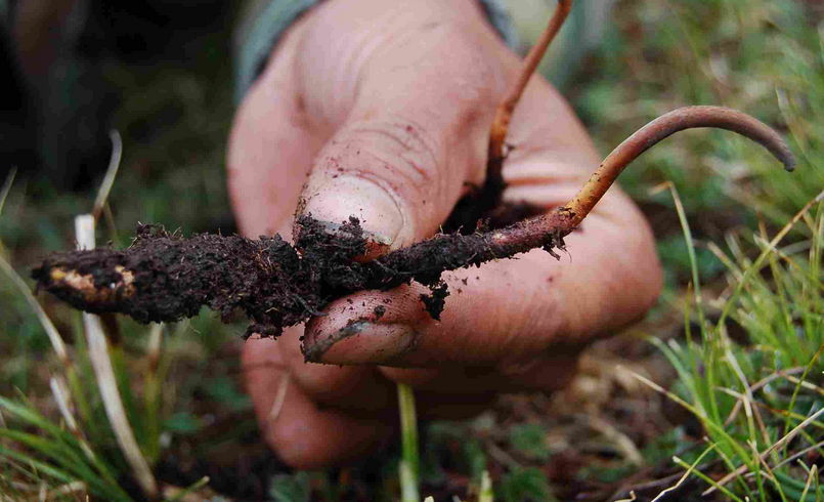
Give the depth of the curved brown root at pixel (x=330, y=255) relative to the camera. About 13.0 cm
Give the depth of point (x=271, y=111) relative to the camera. About 21.9 cm
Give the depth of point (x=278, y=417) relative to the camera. About 18.4 cm
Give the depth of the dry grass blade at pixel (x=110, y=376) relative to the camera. About 17.3 cm
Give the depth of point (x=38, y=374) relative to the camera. About 21.7 cm
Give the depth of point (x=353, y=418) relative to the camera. About 18.2 cm
